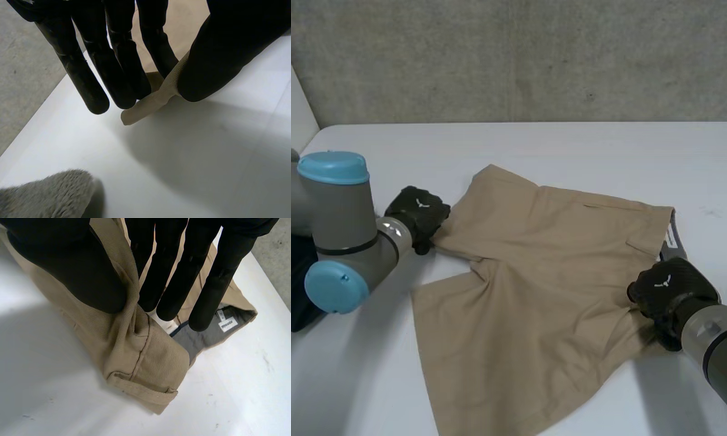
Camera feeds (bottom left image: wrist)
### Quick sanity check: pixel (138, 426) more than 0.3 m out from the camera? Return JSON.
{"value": false}

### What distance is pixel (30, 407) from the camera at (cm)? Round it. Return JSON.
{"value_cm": 12}

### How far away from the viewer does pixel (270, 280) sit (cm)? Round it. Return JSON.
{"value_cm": 62}

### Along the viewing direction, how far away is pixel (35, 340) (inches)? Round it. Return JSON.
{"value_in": 5}

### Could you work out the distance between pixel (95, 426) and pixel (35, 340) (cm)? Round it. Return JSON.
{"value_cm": 8}

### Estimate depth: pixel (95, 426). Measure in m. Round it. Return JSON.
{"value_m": 0.13}

